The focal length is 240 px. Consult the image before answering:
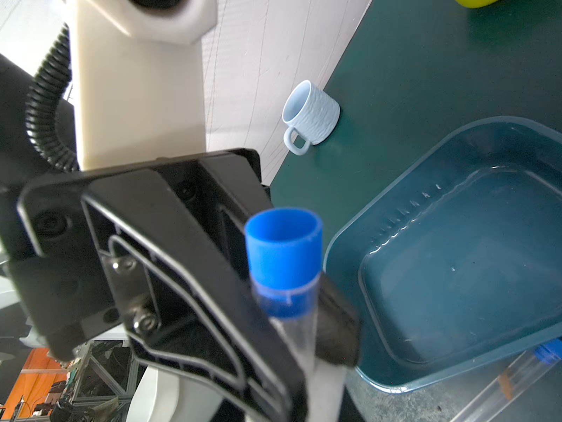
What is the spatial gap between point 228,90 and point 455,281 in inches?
21.10

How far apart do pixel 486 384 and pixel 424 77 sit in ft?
1.219

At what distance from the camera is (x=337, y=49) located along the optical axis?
573 millimetres

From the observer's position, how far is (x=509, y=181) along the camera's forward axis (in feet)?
0.778

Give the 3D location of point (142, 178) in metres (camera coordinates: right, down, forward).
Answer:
(-0.044, -0.010, 0.075)

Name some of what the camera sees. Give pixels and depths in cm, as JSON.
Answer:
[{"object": "white wipe", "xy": [324, 395], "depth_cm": 6.3}]

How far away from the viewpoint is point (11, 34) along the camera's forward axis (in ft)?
1.259

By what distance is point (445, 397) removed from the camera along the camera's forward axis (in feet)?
0.740

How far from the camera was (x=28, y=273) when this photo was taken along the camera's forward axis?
7.7 cm

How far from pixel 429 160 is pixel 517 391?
19.7 centimetres

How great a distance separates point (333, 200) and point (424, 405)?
28.0cm

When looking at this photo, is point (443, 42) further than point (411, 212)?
Yes

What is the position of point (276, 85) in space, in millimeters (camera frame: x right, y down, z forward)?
(-11, -285, 568)

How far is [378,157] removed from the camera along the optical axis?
15.08 inches

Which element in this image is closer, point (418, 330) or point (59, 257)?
point (59, 257)

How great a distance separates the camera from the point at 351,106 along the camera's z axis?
479mm

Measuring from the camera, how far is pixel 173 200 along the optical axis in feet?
0.237

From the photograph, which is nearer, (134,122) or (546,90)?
(134,122)
